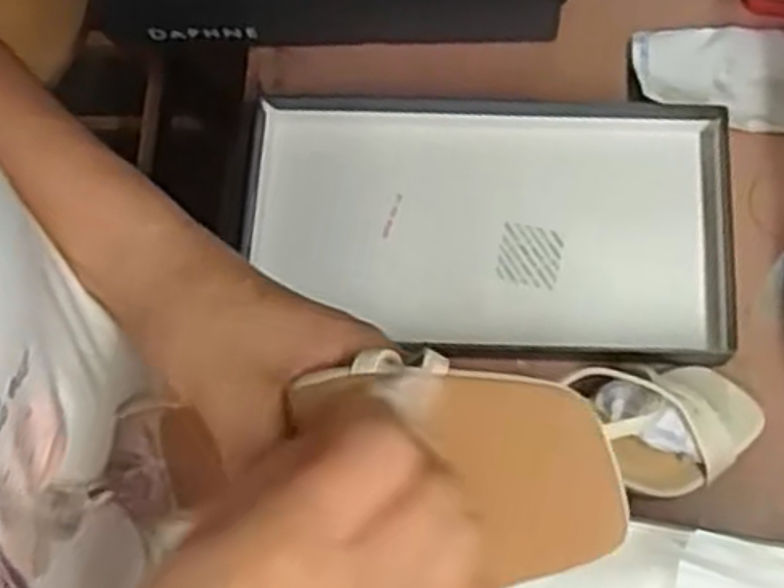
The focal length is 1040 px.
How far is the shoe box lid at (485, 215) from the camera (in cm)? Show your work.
Endpoints: (243, 225), (731, 237)
Real size ~ 31.0 cm
Apparent size = sqrt((731 - 243)**2 + (237 - 225)**2) = 488 px
Depth = focal length * real size / apparent size = 1040 * 31.0 / 488 = 66.1 cm
